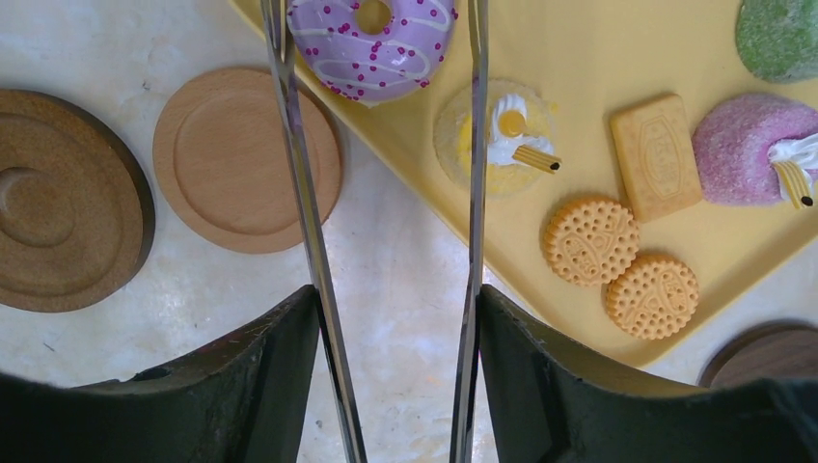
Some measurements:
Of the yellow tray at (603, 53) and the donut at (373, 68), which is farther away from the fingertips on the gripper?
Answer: the yellow tray
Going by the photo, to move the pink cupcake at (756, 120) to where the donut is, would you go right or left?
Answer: left
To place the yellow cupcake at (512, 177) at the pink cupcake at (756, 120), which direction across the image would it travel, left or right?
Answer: right
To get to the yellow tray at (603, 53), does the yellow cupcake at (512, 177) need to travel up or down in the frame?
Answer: up
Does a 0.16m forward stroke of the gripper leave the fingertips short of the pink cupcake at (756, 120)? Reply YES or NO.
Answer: NO
